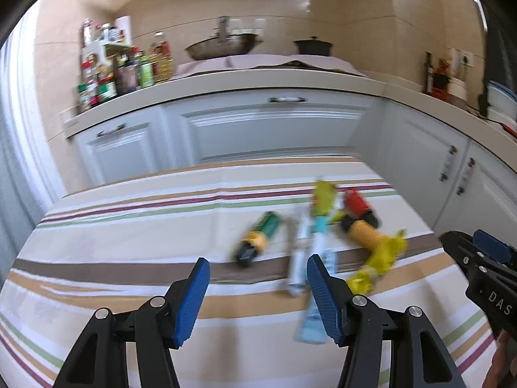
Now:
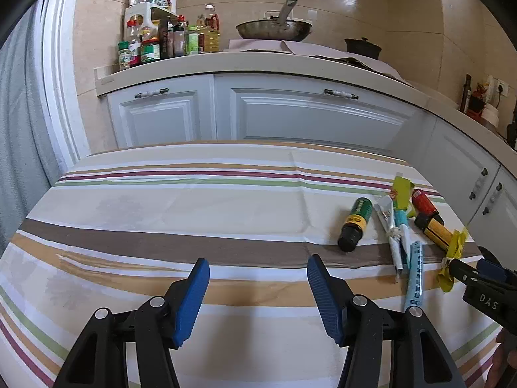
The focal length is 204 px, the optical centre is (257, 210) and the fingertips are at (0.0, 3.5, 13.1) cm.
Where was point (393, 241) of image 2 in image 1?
[295, 253]
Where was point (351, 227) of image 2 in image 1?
[243, 245]
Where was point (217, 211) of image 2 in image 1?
[144, 241]
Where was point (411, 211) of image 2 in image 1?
[336, 215]
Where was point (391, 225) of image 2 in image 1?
[299, 236]
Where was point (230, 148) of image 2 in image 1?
[168, 179]
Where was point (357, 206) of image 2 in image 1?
[260, 221]
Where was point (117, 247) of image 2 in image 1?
[77, 276]
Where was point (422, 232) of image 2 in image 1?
[347, 237]
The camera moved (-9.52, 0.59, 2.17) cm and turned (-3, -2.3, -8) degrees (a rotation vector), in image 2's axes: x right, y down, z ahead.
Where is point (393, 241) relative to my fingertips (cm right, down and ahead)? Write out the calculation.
In image 1: (295, 253)
Lens distortion: too large to triangulate
Estimated depth ≈ 17.0 cm
Right of the camera ≈ 13.7 cm
Down from the camera ≈ 3.1 cm
Offset = (right, down, depth) − fingertips = (13.7, 3.1, 17.0) − (0.0, 3.5, 13.1) = (13.7, -0.4, 3.9) cm
Between the fingers? no
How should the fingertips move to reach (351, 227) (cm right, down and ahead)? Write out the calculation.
In image 1: (243, 245)
Lens distortion: too large to triangulate
Estimated depth ≈ 17.8 cm
Right of the camera ≈ 8.9 cm
Down from the camera ≈ 1.6 cm
Offset = (right, down, depth) − fingertips = (8.9, 1.6, 17.8) − (0.0, 3.5, 13.1) = (8.9, -1.9, 4.7) cm
Between the fingers? no
